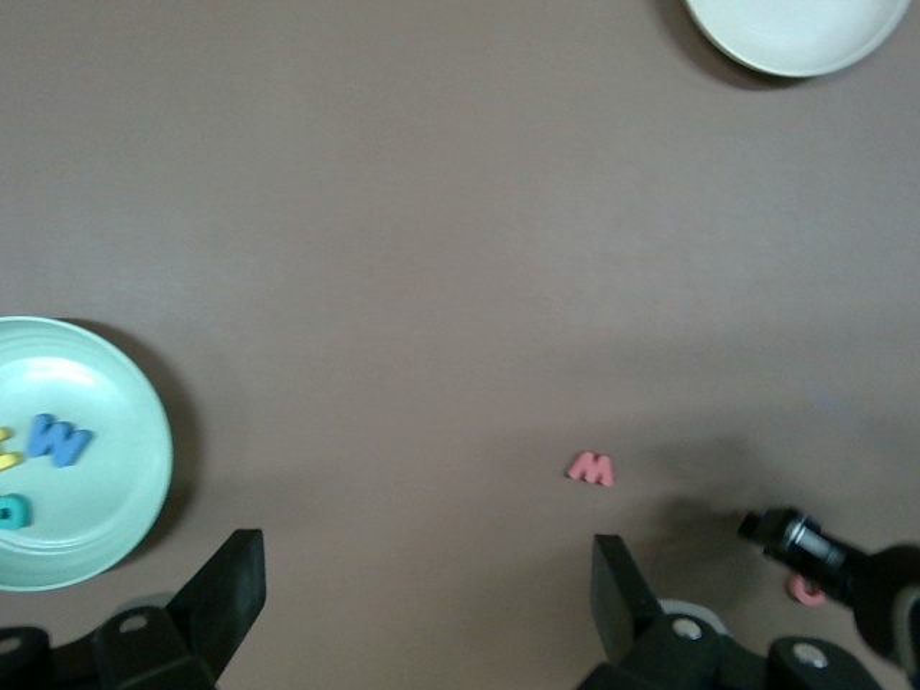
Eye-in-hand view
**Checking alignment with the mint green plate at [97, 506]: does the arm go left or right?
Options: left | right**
left

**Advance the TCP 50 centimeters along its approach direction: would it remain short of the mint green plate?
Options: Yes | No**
No

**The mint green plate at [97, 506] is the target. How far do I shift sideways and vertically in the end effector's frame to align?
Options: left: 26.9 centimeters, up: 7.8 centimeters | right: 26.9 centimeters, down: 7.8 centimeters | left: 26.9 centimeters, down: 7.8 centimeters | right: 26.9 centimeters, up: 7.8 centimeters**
left: 26.9 centimeters, down: 7.8 centimeters

